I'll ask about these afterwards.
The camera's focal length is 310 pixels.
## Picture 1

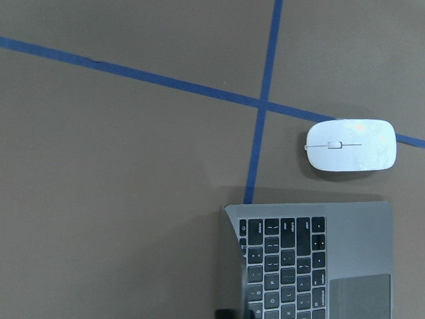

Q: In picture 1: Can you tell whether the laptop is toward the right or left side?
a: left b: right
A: b
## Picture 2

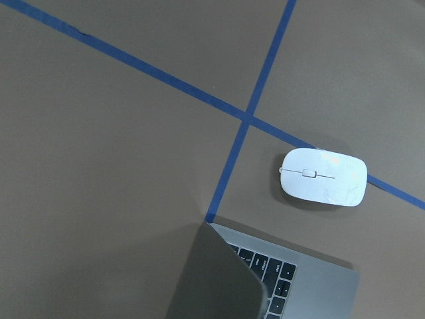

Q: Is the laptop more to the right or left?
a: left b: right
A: b
